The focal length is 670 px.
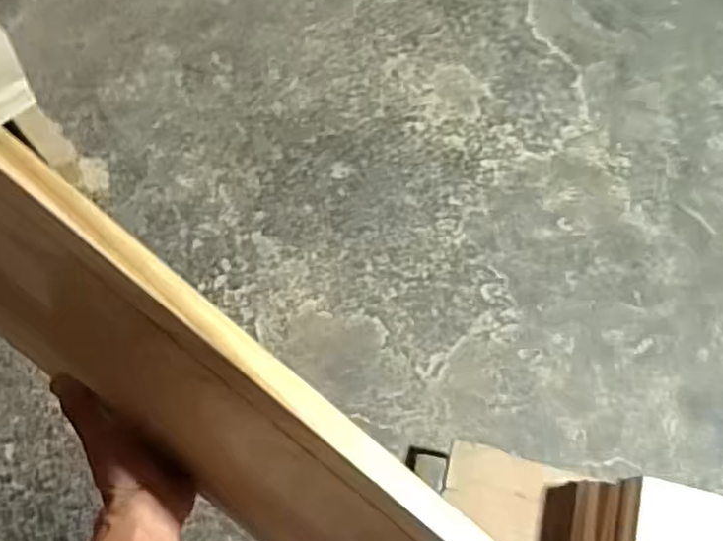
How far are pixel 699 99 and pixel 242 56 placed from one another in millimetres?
1135

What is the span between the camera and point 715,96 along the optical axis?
1.86 meters

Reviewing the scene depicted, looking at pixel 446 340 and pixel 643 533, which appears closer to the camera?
pixel 643 533

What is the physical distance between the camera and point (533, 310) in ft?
5.09

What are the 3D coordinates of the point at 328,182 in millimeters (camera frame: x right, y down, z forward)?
(-83, -194, 1608)

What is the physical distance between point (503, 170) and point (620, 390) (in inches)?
22.62

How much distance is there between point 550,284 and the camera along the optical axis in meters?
1.59

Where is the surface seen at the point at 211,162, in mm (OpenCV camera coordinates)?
(-353, -244, 1587)

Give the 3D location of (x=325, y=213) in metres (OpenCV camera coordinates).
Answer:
(-0.088, -0.123, 1.574)

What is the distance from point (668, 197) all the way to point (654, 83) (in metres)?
0.31

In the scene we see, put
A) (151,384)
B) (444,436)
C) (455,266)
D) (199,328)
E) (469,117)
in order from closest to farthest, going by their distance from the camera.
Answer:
(199,328)
(151,384)
(444,436)
(455,266)
(469,117)

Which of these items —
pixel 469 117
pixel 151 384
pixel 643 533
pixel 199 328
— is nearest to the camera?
pixel 199 328

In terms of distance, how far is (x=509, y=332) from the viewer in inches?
59.98

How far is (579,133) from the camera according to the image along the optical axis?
1761 mm

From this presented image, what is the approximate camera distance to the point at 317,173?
1614mm

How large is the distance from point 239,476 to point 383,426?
0.98 m

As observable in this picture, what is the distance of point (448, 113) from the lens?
68.49 inches

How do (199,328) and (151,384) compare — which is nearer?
(199,328)

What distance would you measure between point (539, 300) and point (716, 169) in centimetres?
57.0

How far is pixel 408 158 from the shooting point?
1675 millimetres

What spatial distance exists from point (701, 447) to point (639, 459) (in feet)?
0.49

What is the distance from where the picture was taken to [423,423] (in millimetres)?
1423
